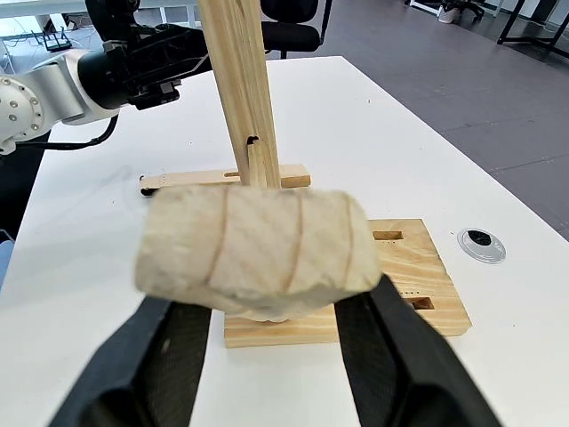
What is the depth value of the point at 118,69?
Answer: Roughly 23.6 cm.
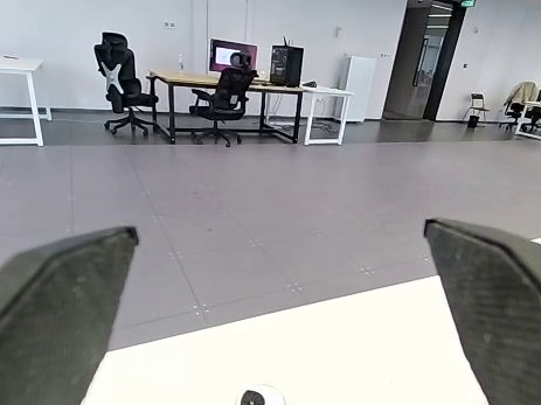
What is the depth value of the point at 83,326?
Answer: Roughly 7.2 cm.
